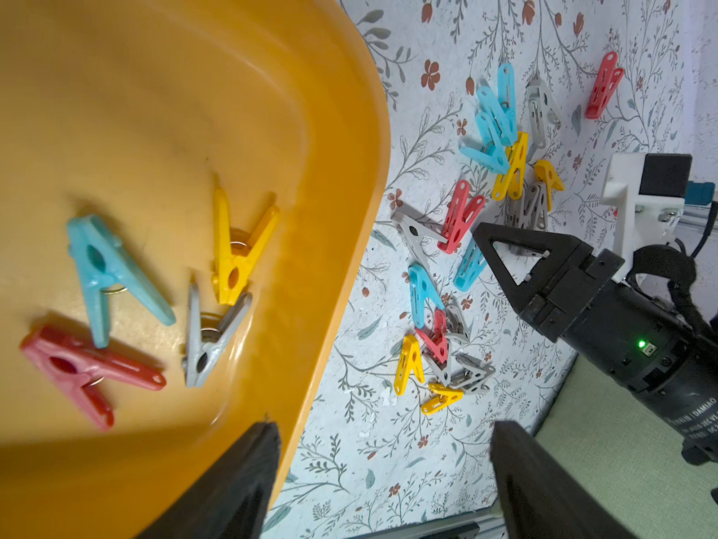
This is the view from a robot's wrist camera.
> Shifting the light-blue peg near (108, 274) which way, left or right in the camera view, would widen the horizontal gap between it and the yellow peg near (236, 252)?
left
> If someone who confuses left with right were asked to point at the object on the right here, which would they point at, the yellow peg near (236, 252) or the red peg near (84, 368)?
the red peg
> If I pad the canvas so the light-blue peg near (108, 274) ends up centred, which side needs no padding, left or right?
right
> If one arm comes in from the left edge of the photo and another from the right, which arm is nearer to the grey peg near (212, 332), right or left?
left
